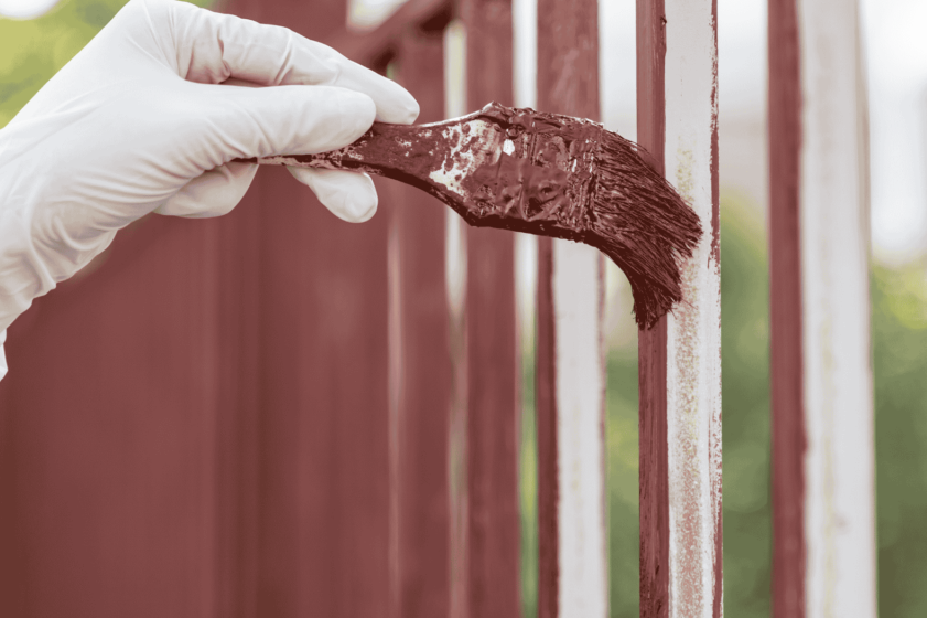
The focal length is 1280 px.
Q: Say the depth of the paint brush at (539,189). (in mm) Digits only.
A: 342
